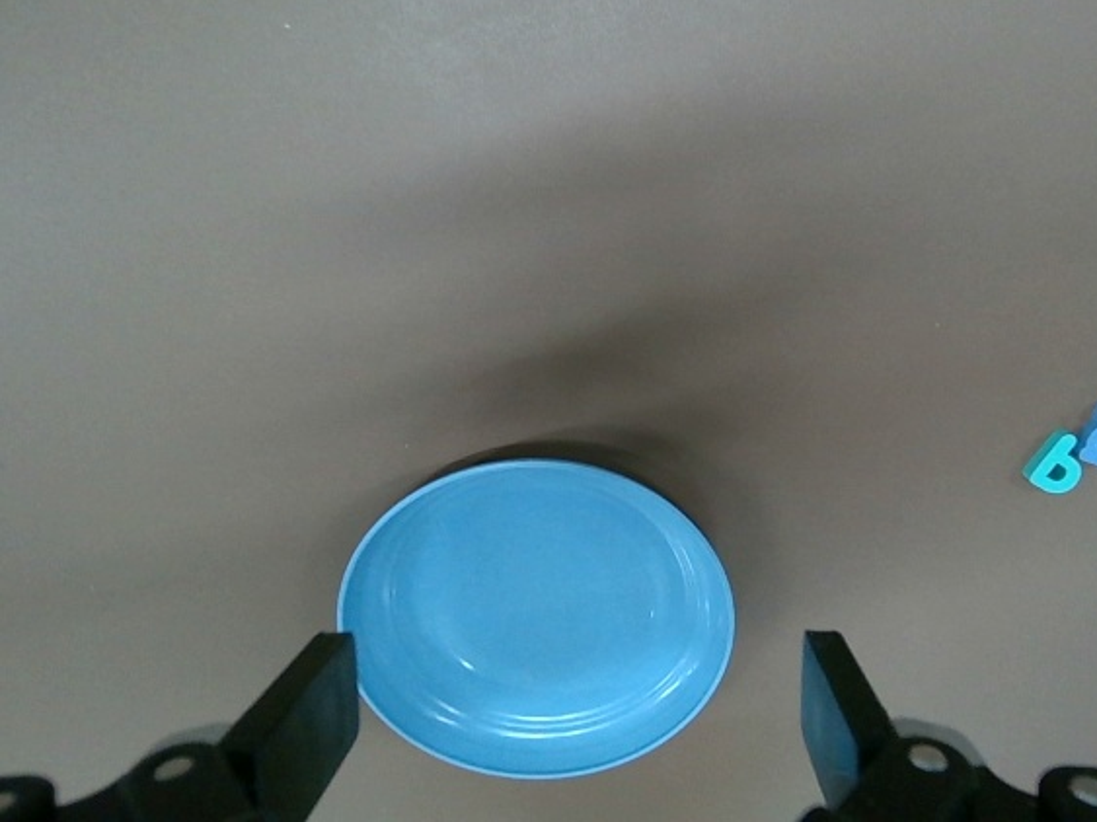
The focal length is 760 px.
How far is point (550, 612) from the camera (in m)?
0.398
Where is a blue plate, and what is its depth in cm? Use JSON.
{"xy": [534, 606], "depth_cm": 39.6}
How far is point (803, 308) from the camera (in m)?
0.351
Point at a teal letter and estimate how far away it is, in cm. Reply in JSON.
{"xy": [1055, 470], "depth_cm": 38.8}
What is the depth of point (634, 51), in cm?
30.8
